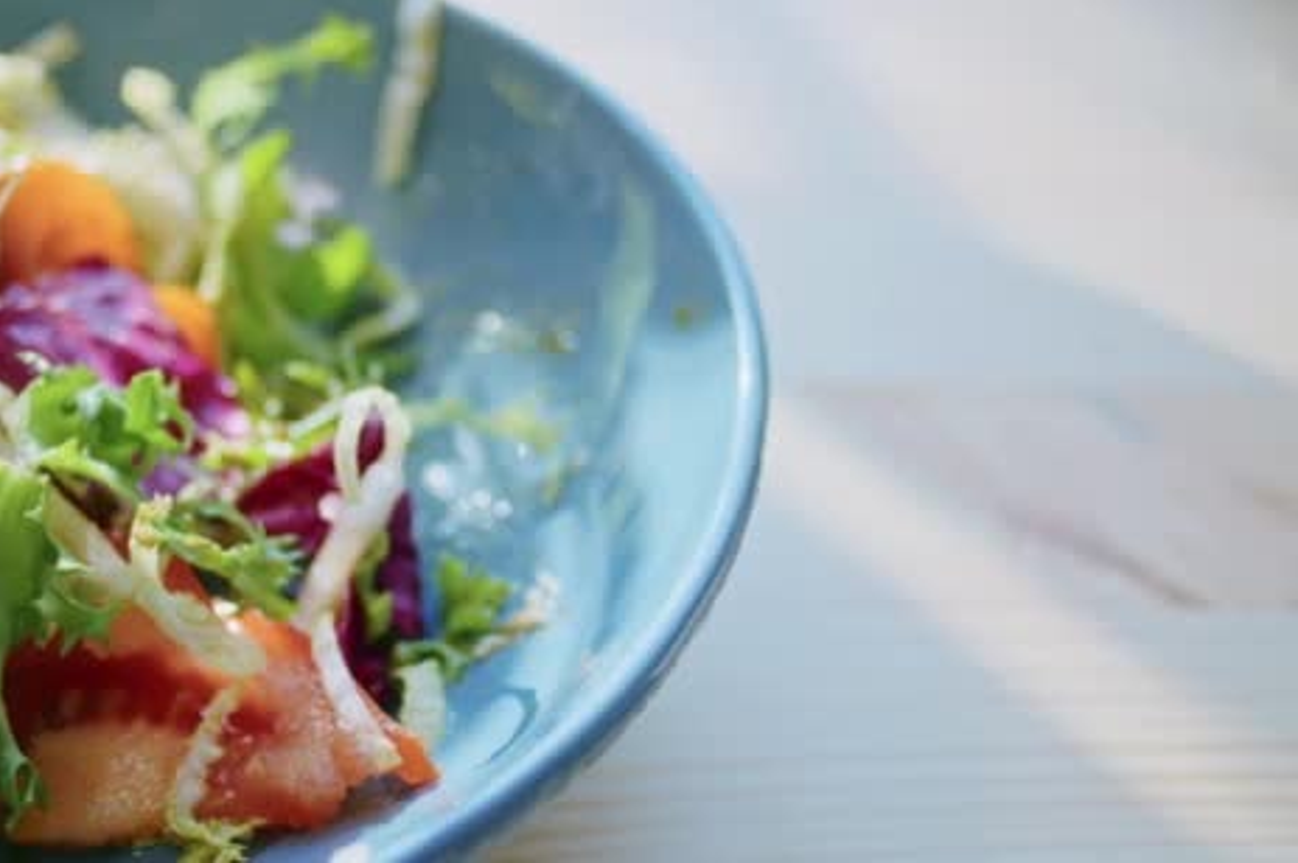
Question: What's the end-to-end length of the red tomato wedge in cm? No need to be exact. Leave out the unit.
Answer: 6

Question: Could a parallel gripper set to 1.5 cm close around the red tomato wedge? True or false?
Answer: false

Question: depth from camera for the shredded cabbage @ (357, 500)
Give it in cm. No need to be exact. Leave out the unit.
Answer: 45

